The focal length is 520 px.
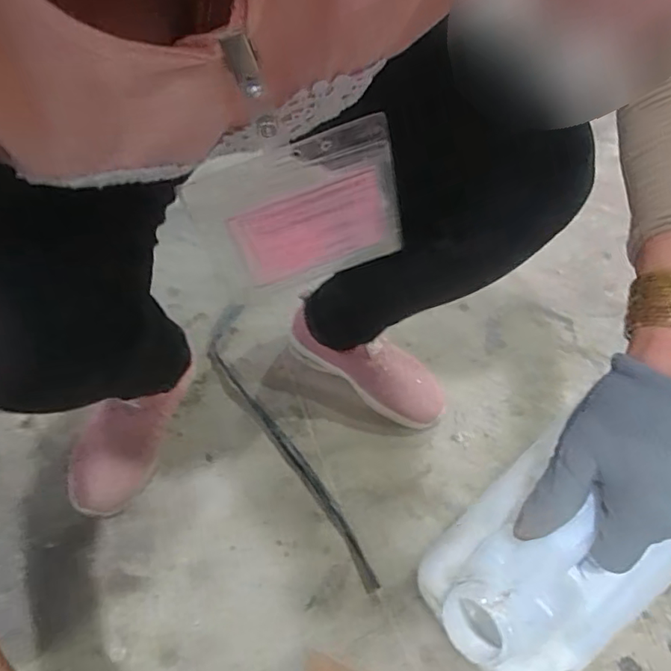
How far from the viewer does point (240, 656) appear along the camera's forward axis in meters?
0.484

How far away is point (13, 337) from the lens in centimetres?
36.4

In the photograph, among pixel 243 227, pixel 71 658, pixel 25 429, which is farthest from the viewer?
pixel 25 429

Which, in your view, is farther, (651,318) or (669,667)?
(669,667)

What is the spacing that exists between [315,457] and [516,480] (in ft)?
1.075

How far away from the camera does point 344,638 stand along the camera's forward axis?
49.6 cm

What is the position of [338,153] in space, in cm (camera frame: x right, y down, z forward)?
(0.2, -8.6, 24.5)

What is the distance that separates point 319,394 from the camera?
0.691m

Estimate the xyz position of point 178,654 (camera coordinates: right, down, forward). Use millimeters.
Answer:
(-145, 297, 483)

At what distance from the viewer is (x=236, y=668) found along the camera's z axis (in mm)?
479

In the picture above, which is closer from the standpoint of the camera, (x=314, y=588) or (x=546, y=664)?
(x=546, y=664)

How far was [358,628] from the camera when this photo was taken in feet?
1.649

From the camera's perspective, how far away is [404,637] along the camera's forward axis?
501 millimetres

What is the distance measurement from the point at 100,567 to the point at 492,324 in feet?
1.985

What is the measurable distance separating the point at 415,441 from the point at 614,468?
39.6 cm

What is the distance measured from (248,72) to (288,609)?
48.5cm

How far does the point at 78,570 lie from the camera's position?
528 millimetres

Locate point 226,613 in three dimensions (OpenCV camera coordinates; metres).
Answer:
(-0.106, 0.273, 0.508)

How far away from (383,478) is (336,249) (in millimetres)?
396

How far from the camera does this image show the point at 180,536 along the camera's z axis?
0.560 meters

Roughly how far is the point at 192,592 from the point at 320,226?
1.391 feet

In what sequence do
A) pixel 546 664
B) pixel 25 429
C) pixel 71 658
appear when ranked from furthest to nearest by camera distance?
pixel 25 429 → pixel 71 658 → pixel 546 664
